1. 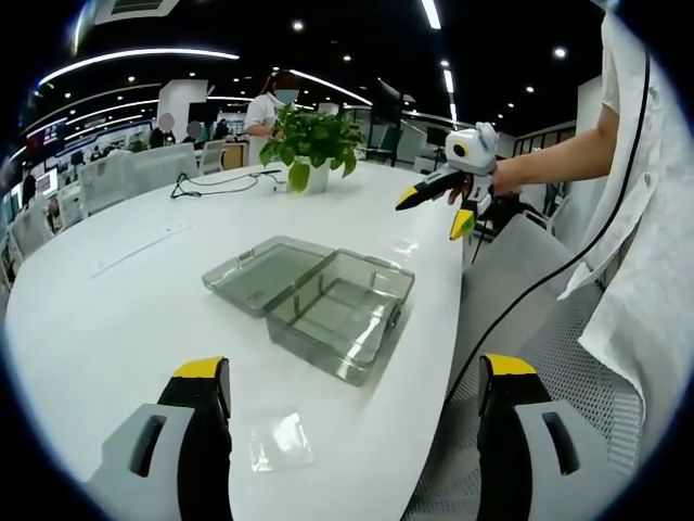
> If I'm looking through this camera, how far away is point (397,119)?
1799 mm.
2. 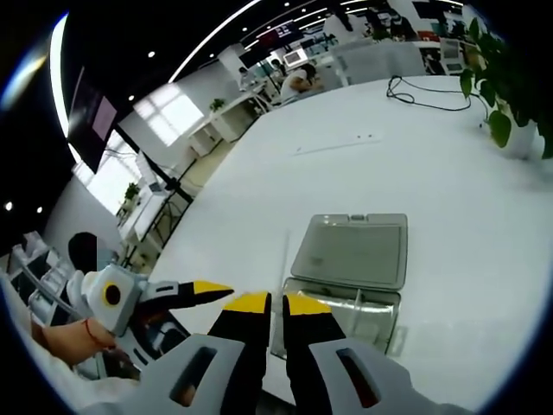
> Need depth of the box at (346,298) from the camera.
225 mm.
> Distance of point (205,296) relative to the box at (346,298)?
187 mm.
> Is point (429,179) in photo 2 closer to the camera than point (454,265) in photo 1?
Yes.
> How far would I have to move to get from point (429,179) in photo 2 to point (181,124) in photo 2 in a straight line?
5520 mm.
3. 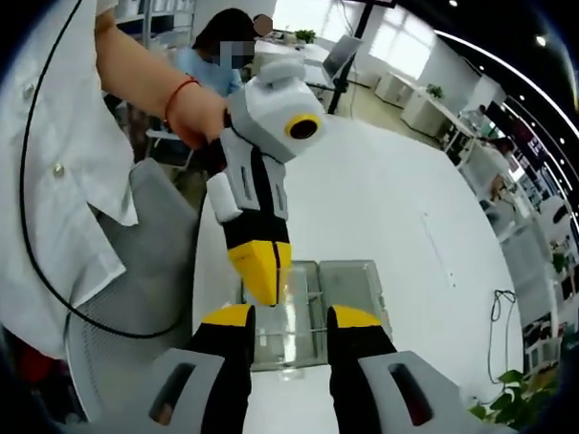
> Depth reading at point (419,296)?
344 mm.
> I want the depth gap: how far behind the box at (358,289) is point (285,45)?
1722 mm.
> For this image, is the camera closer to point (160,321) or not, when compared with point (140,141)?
Yes.
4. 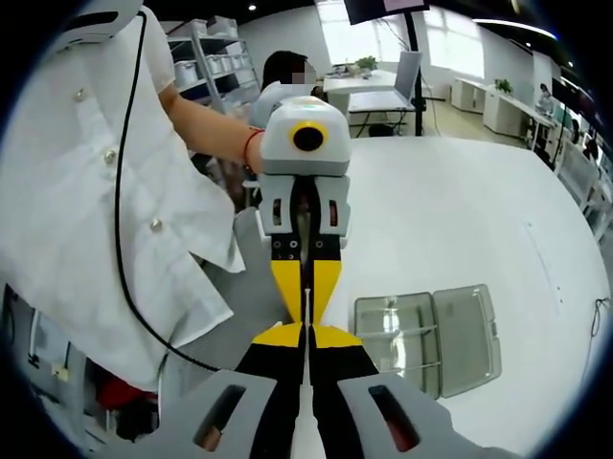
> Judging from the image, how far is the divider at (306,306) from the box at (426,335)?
222 mm.
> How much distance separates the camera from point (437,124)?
2326 mm.
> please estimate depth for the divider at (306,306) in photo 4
134 mm.
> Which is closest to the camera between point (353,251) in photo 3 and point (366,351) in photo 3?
Point (366,351) in photo 3.
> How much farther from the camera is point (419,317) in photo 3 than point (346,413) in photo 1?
151 mm.
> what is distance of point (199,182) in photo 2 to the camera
3322 mm.
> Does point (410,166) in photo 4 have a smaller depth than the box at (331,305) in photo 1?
No.
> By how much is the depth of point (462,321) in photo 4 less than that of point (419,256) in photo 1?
219 mm.
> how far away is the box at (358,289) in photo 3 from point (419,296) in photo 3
174 mm.
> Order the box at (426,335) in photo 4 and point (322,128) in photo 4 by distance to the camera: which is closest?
Point (322,128) in photo 4.
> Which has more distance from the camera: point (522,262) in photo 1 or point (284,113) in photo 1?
Point (284,113) in photo 1.
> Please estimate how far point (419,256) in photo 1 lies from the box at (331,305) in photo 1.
225 mm.
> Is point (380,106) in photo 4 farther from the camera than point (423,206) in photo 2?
Yes.
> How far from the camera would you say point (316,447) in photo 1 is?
132 mm.
